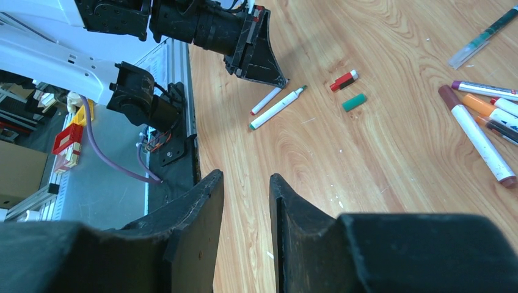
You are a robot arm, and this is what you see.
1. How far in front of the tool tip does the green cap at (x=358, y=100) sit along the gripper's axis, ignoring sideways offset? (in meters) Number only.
0.190
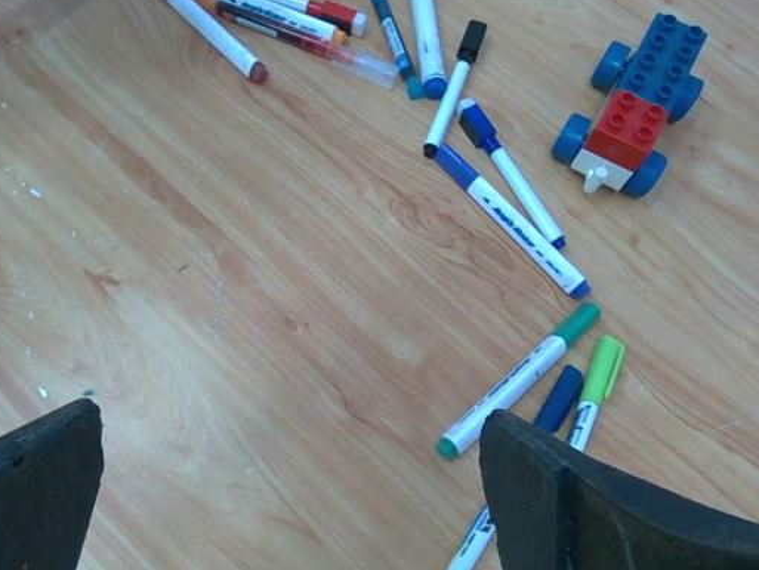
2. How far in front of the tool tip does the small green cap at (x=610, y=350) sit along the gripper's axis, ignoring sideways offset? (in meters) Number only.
0.136
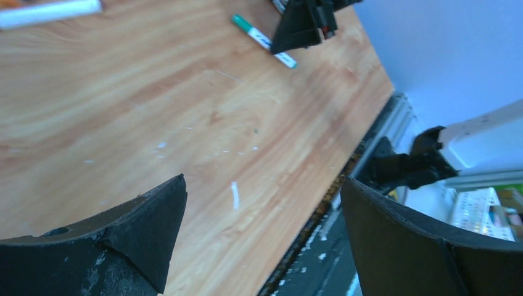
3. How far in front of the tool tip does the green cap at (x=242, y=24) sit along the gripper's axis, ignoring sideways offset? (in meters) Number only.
0.305
